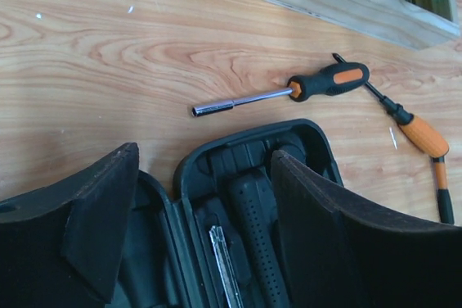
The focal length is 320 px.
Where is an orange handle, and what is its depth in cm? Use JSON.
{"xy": [419, 131], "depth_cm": 36.1}
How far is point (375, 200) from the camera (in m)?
0.336
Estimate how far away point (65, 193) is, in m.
0.087
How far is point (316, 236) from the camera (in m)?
0.087
